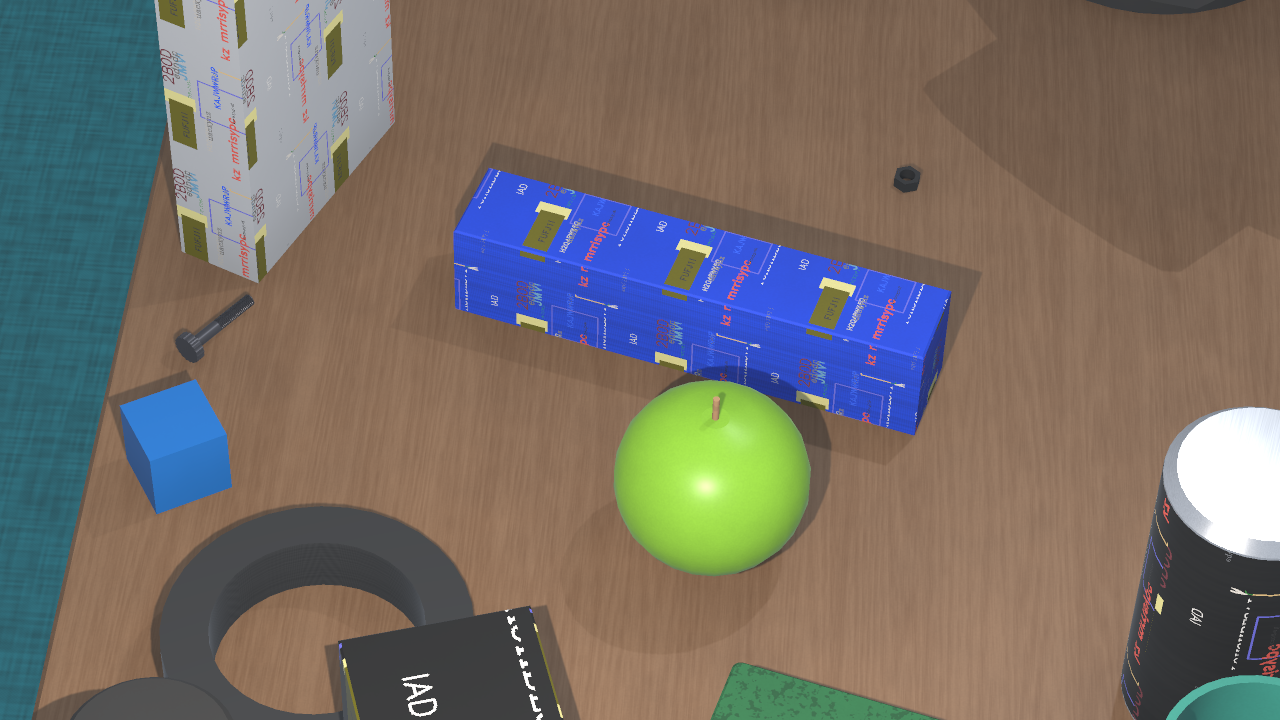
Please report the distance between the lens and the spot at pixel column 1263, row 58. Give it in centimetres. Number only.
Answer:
147
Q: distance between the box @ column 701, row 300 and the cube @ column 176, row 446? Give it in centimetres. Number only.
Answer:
20
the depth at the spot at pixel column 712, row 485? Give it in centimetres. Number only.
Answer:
123
